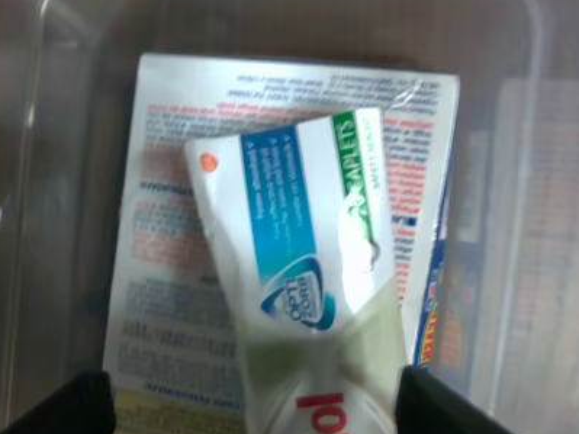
Measured sideways from the fingers, the position of the container at (31, 34) is 9 centimetres left.
The gripper, to aim squarely at the container at (31, 34), must move in the image up.
Measured along the approach axis, the fingertips are short of the container at (31, 34) by 15 centimetres.
